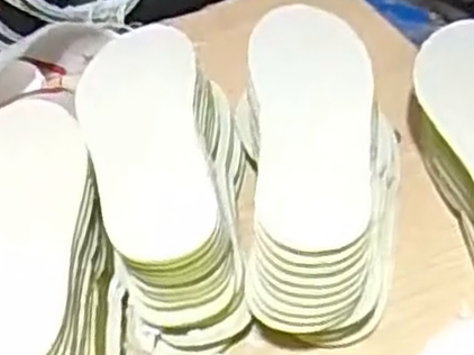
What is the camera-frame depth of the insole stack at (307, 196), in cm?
53.6
